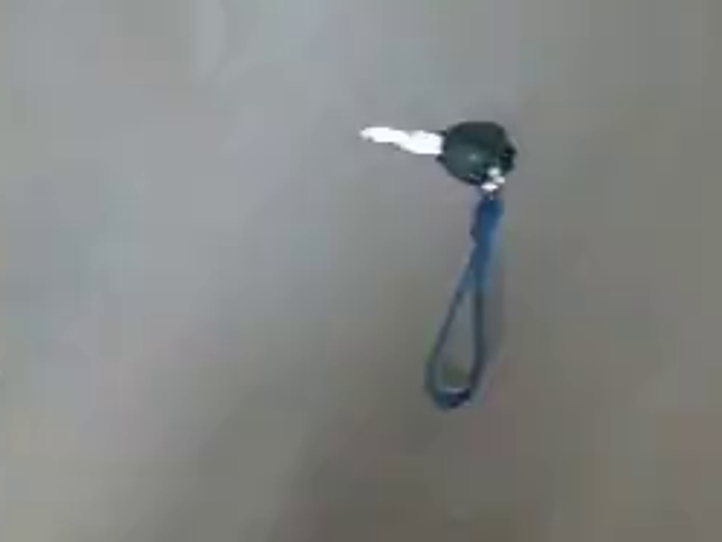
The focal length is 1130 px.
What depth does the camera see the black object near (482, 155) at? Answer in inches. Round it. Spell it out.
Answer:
Nineteen inches
